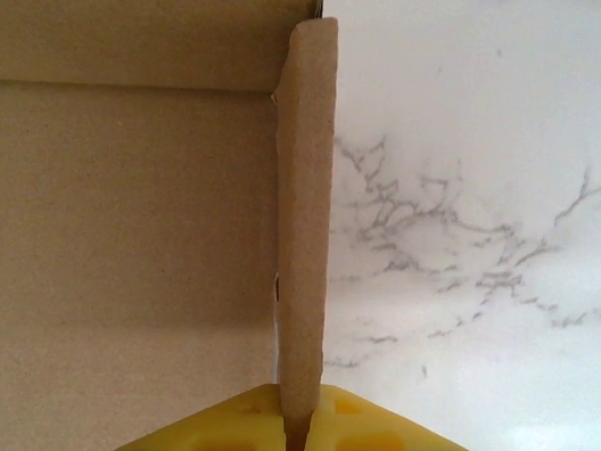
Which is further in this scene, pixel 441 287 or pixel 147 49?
pixel 441 287

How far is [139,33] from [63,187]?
0.152ft

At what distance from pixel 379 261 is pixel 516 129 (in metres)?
0.057

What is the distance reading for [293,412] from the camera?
7.6cm

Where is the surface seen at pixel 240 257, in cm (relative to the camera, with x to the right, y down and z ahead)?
(-1.7, 0.9, 12.8)

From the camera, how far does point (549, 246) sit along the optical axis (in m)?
0.139

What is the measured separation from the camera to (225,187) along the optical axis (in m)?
0.126

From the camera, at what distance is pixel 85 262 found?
0.410 ft

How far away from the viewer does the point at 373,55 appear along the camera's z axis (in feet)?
0.427

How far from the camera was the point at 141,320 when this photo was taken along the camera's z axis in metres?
0.128

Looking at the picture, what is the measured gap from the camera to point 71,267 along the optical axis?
0.409 ft

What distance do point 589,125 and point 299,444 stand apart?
12.7cm

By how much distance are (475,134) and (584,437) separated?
10.5 centimetres

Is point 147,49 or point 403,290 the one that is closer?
point 147,49

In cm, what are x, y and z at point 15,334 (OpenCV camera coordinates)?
(-8.2, 3.1, 12.5)

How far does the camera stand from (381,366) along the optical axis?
137 mm

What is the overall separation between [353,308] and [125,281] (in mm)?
67

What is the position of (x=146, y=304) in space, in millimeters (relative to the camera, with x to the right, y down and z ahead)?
(-44, 23, 127)

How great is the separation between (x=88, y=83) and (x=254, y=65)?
4.6cm

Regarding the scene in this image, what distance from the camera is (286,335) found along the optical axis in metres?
0.075

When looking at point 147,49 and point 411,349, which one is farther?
point 411,349
